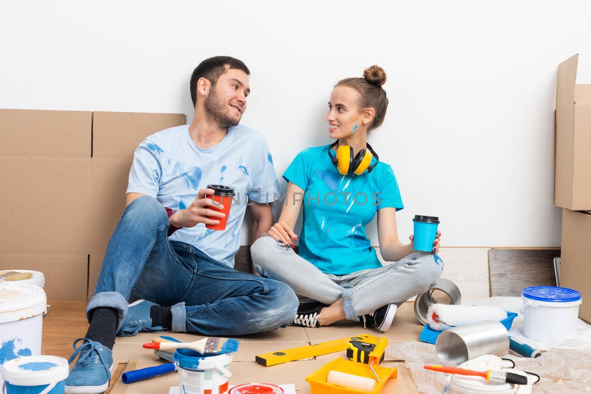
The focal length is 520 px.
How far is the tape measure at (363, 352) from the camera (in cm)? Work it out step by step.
Edge pixels: (346, 348), (384, 356)
Real span across the line of sight ≈ 10.7 cm
Span in the image = √((384 − 346)² + (356 − 348)²) = 39 px
Distance = focal length × real span ÷ span in the image = 520 × 10.7 ÷ 39 = 142.7 cm
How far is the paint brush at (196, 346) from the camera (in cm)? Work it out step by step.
Edge pixels: (142, 345), (238, 345)
Real span across the line of sight ≈ 21.4 cm
Span in the image = 238 − 142 = 96 px
Distance = focal length × real span ÷ span in the image = 520 × 21.4 ÷ 96 = 115.9 cm
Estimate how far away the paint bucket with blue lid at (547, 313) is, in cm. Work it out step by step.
Edge pixels: (520, 311), (578, 311)
Real span across the line of sight ≈ 19.8 cm
Span in the image = 578 − 520 = 58 px
Distance = focal length × real span ÷ span in the image = 520 × 19.8 ÷ 58 = 177.5 cm
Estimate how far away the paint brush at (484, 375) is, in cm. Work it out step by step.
Edge pixels: (423, 367), (527, 380)
Real span across the line of sight ≈ 23.5 cm
Span in the image = √((527 − 423)² + (380 − 367)²) = 105 px
Distance = focal length × real span ÷ span in the image = 520 × 23.5 ÷ 105 = 116.4 cm
